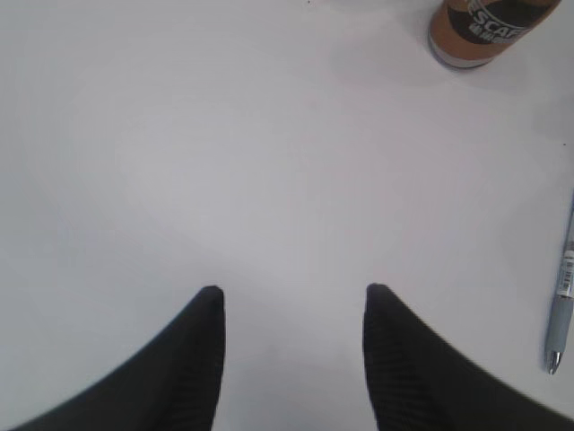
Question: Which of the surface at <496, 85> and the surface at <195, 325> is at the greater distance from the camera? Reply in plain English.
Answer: The surface at <496, 85> is farther.

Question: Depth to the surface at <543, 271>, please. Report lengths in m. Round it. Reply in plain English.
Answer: 0.33 m or so.

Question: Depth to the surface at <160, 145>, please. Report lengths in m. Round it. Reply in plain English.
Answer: It's about 0.31 m away.

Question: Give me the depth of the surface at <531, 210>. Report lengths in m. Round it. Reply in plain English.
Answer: I'd estimate 0.33 m.

